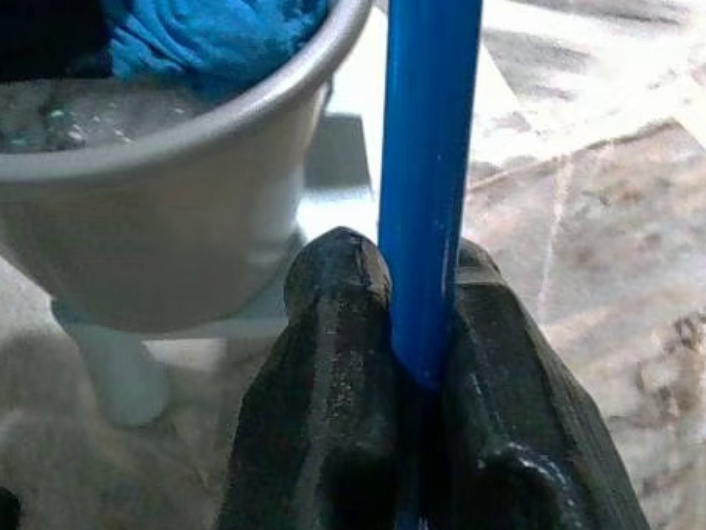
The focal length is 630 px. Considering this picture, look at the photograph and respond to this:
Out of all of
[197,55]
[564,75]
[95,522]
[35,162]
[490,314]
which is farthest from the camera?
[564,75]

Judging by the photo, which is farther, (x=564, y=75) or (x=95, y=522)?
(x=564, y=75)

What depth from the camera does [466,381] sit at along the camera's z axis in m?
0.066

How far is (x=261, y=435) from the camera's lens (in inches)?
2.40

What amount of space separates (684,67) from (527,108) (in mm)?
309

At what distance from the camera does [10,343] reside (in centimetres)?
78.8

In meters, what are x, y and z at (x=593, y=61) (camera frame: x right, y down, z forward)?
(0.409, -0.348, 1.081)

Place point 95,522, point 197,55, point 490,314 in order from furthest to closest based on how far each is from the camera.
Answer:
1. point 95,522
2. point 197,55
3. point 490,314

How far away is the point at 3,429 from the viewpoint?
745 millimetres

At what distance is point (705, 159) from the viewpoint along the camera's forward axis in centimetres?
101.0

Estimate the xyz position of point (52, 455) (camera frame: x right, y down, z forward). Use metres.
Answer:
(-0.350, 0.221, 0.738)

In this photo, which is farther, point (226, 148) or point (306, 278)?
point (226, 148)

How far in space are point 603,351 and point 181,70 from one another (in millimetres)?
700

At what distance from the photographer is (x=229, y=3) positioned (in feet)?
1.164

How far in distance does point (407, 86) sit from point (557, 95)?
106.3 cm

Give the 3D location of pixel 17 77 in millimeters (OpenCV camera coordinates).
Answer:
(-167, -93, 305)

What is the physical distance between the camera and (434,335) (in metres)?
0.070

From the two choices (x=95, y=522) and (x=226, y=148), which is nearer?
(x=226, y=148)

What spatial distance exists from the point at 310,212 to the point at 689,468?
58.1cm

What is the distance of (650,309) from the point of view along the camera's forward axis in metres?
0.890

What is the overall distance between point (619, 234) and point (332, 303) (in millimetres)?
949

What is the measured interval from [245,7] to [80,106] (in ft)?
0.359

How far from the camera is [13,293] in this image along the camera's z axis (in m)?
0.816
